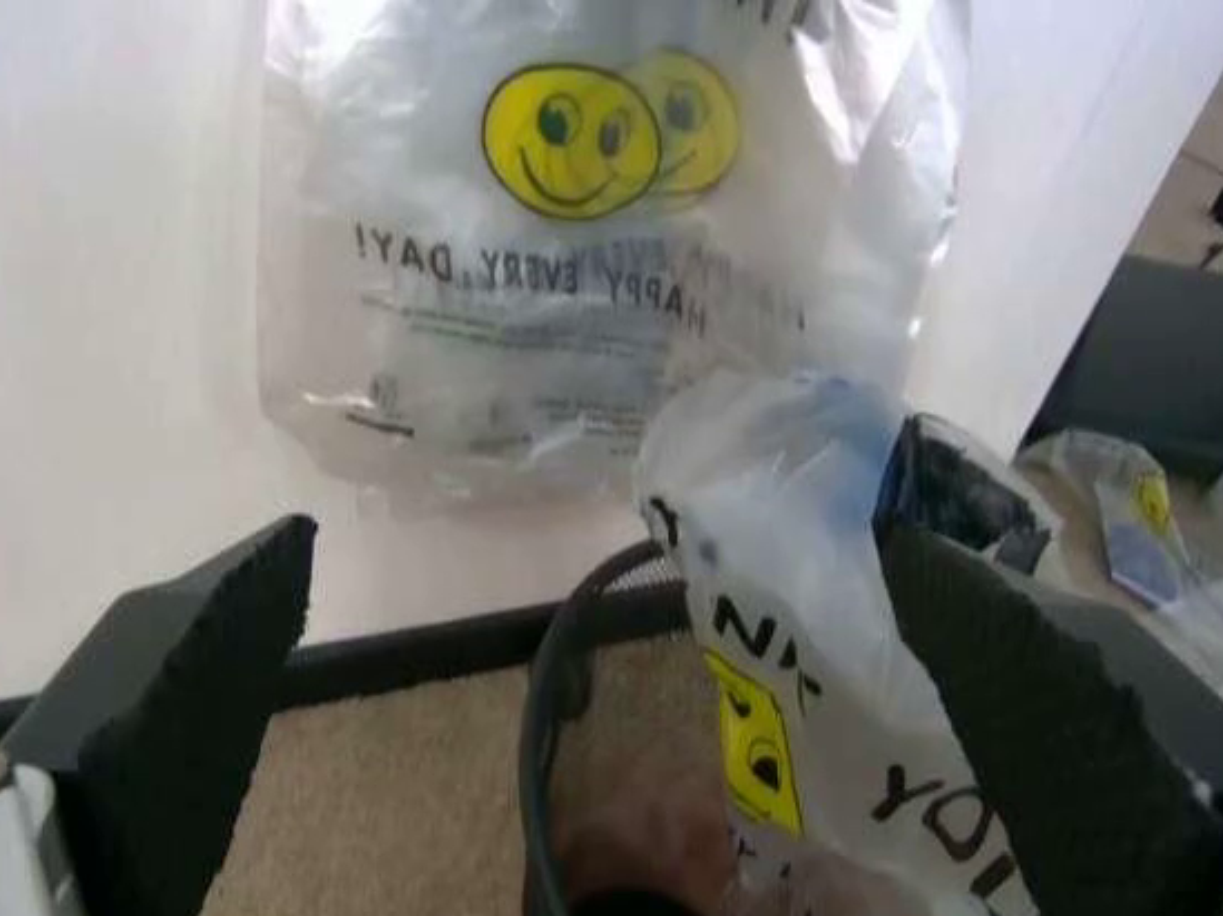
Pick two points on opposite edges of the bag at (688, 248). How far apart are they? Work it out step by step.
Real span ≈ 33.9 cm
Edges: (261, 248), (941, 248)
Span in pixels = 941 − 261 = 680 px
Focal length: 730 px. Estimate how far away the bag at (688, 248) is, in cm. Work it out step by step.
Depth = focal length × real span ÷ span in pixels = 730 × 33.9 ÷ 680 = 36.4 cm
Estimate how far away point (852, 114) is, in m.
0.344
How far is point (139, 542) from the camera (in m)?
0.474
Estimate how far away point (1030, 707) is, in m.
0.094
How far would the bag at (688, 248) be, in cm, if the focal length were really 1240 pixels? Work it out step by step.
Depth = focal length × real span ÷ span in pixels = 1240 × 33.9 ÷ 680 = 61.8 cm
